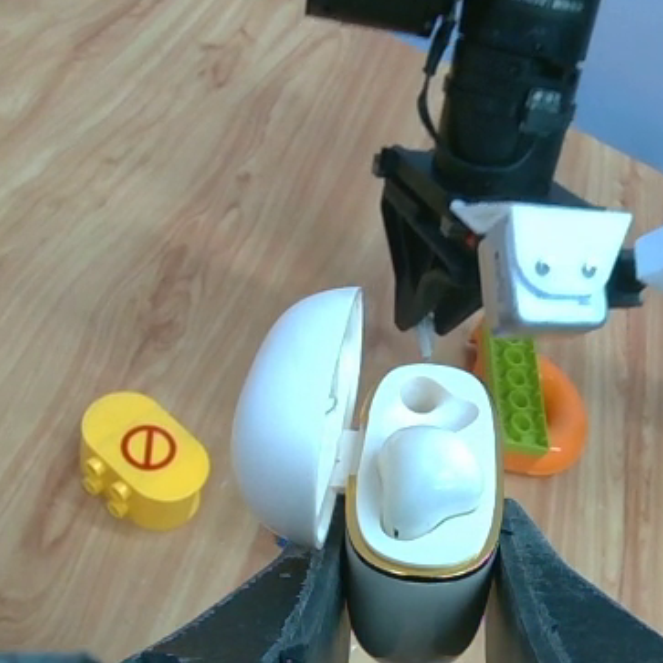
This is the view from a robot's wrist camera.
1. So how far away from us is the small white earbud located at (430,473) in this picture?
Roughly 11 centimetres
